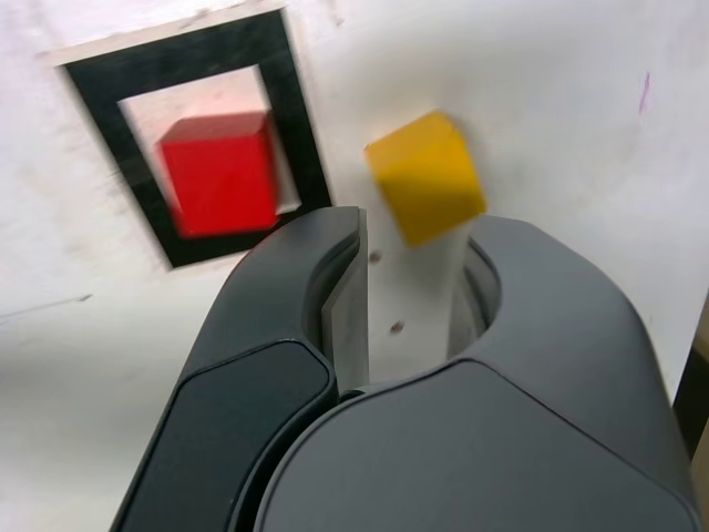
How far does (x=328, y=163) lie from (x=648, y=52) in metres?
0.152

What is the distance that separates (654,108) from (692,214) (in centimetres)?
7.4

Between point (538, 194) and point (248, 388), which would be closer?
point (248, 388)

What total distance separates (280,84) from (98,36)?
7.5 cm

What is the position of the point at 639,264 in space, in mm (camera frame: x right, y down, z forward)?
(172, -1, 255)

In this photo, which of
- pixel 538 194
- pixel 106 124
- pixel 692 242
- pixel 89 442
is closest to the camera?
pixel 106 124

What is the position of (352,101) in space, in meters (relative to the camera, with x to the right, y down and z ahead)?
(0.001, -0.075, 0.195)

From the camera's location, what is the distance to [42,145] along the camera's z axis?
0.642 ft

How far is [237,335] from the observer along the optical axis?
8.0cm

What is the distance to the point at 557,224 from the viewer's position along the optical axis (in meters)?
0.237

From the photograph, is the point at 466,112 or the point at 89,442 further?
the point at 89,442

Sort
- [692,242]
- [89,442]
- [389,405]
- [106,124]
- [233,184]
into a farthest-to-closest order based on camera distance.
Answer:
[89,442] > [692,242] > [106,124] > [233,184] > [389,405]

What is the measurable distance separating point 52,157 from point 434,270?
0.200m

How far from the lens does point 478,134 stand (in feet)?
0.679

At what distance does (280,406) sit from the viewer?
2.62 inches

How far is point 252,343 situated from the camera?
77 mm

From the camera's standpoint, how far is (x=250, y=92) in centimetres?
19.0

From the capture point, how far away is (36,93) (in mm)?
184

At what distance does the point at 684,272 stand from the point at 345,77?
234 mm

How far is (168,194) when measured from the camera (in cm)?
21.3

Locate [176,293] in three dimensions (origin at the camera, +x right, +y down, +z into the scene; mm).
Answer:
(-99, 15, 244)

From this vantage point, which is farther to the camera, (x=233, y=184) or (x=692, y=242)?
(x=692, y=242)
